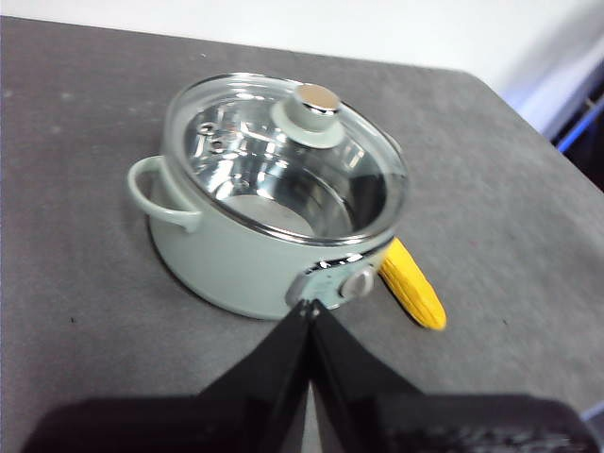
(1) Determine how far the end effector tips are from the lid.
[A] 38 centimetres
[B] 10 centimetres
[C] 20 centimetres
[D] 75 centimetres
Solution: A
(2) Is the pot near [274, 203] located at the right of the gripper, in this picture?
[A] No
[B] Yes
Solution: A
(3) What is the projected distance from the fingertips to the pot along the approach direction?
[A] 18 centimetres
[B] 82 centimetres
[C] 39 centimetres
Solution: C
